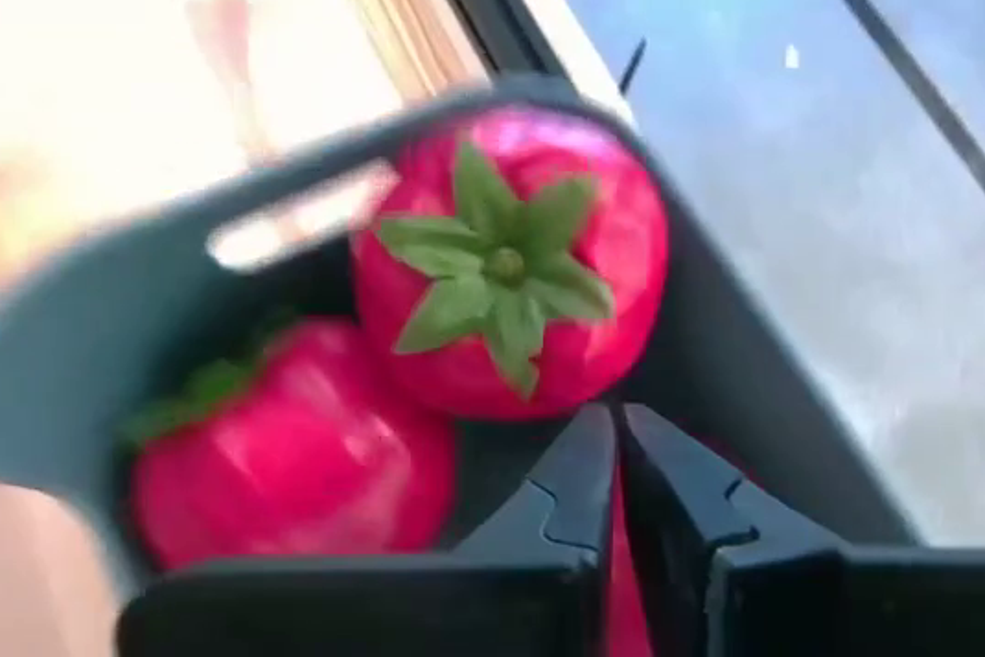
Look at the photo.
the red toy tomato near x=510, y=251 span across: 6 cm.
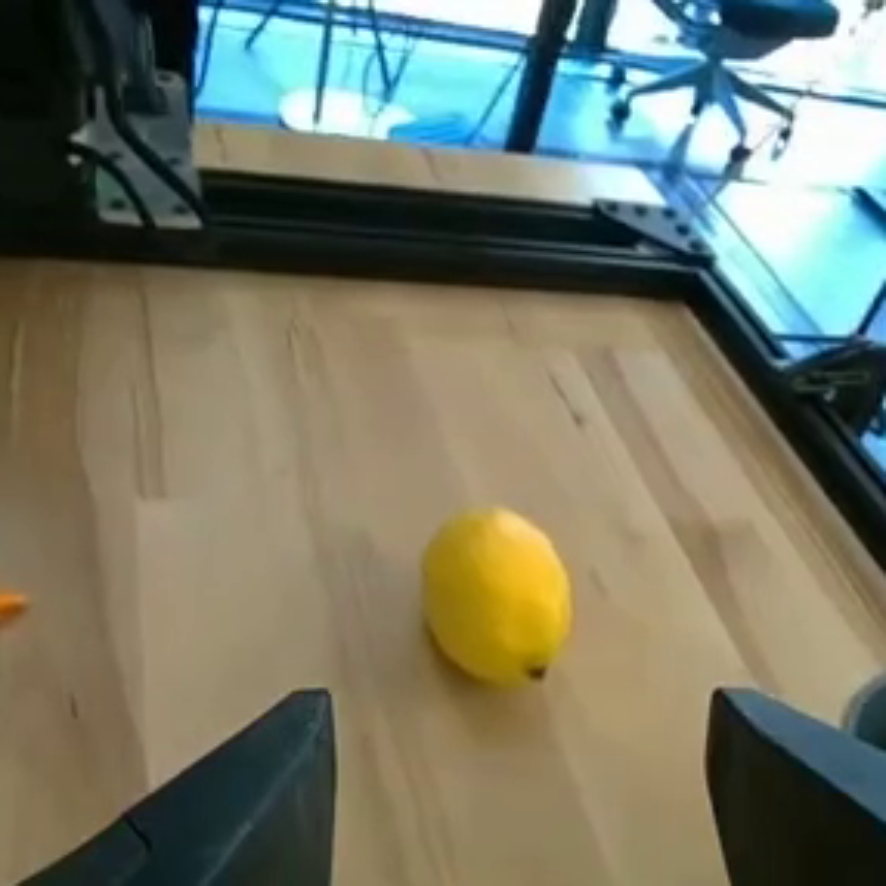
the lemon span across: 5 cm.
